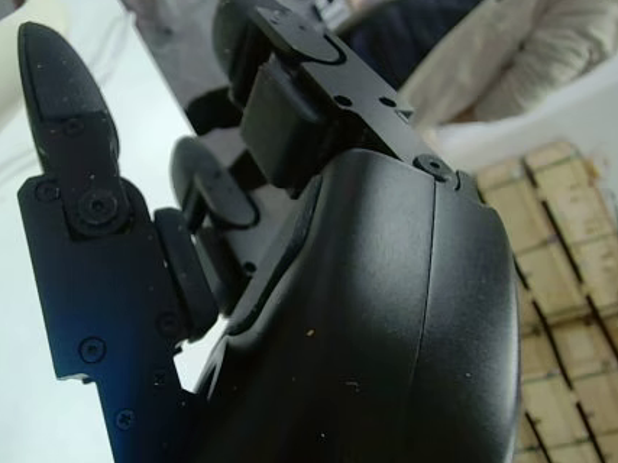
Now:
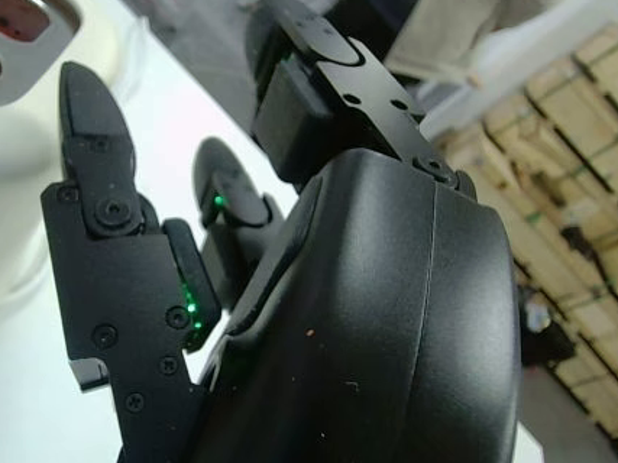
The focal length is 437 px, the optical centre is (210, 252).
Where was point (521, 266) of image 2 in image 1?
hidden
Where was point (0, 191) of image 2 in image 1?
out of view
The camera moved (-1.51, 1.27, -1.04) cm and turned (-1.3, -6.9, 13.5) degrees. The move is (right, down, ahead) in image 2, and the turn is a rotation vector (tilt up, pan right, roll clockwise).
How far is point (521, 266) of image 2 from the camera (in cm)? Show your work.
Match in image 1: hidden, so can't triangulate
Estimated depth ≈ 419.5 cm
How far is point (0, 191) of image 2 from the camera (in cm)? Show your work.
Match in image 1: out of view, so can't triangulate
Estimated depth ≈ 12.2 cm
